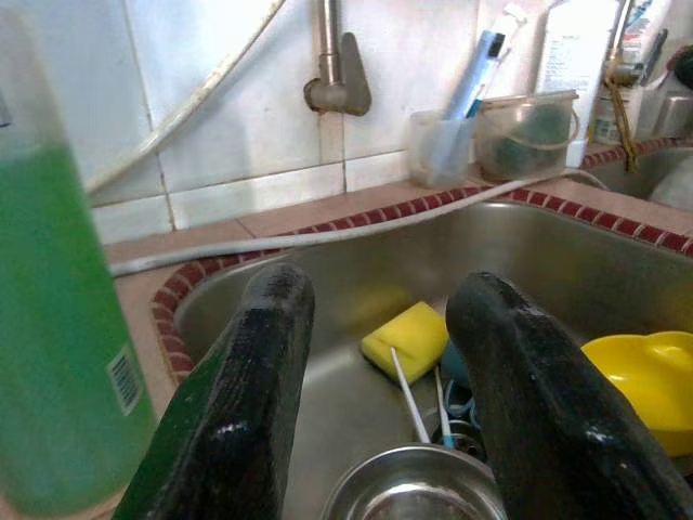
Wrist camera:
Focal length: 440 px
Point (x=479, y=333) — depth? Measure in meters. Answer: From the viewpoint of this photo, point (x=479, y=333) is 0.090 meters away.
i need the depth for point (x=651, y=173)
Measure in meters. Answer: From the viewpoint of this photo, point (x=651, y=173) is 0.721 meters away.
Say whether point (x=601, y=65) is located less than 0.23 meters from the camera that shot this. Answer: No.
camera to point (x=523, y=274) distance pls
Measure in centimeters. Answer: The distance between the lens and point (x=523, y=274) is 50.0 centimeters.
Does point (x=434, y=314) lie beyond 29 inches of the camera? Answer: No.
